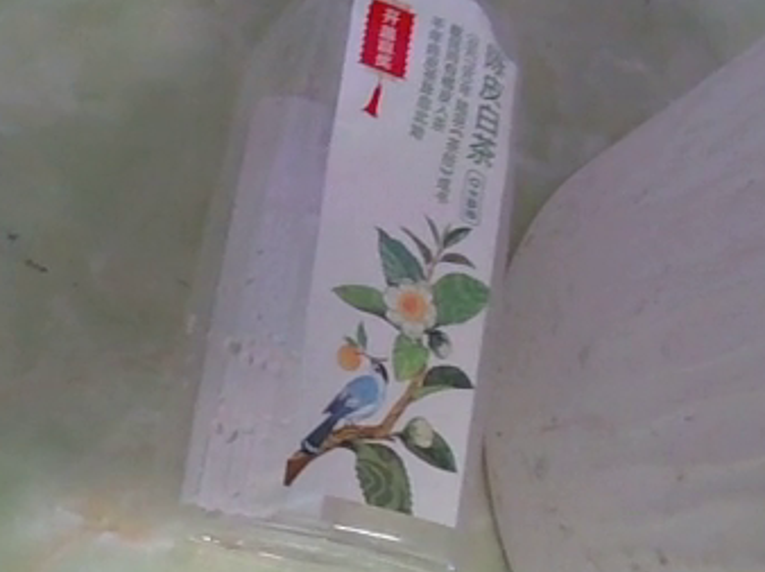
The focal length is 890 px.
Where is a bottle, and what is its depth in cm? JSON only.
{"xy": [351, 281], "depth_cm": 17.1}
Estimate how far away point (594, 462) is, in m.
0.214
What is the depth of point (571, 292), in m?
0.230
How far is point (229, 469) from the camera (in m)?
0.157
